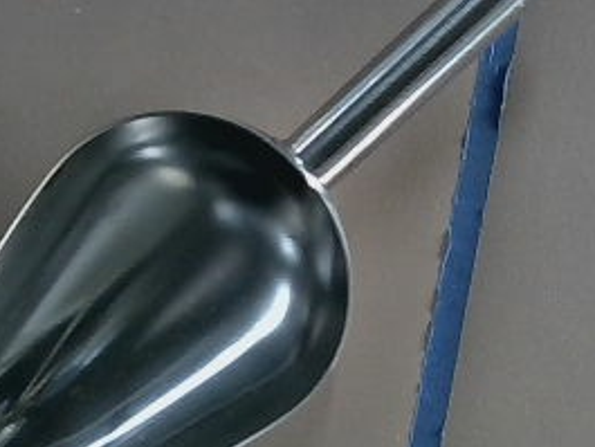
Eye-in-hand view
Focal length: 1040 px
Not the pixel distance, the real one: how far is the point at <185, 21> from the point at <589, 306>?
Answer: 156 mm
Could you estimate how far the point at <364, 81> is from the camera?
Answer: 283 mm
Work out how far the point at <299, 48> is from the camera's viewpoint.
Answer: 330 mm
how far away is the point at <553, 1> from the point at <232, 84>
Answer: 103 mm
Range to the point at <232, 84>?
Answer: 331 mm
